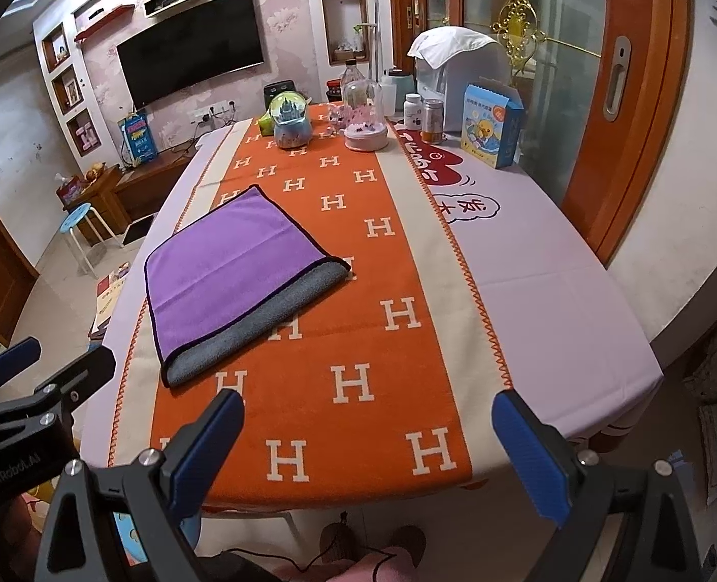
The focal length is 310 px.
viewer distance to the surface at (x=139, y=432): 12.0in.
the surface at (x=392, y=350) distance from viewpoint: 14.2in.
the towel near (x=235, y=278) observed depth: 17.9in.
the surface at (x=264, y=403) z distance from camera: 13.0in.
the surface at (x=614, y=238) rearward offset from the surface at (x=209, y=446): 12.1in.
